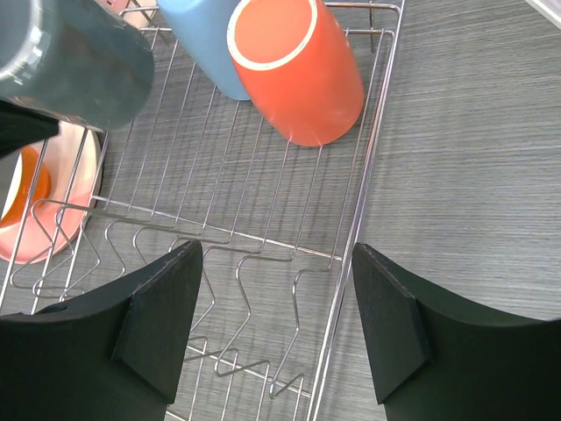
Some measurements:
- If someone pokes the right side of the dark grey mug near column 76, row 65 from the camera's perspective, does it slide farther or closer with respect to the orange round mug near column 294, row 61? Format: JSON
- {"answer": "farther"}
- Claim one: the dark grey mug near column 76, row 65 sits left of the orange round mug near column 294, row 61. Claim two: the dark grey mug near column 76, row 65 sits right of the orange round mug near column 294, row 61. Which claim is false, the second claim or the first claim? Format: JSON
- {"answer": "the second claim"}
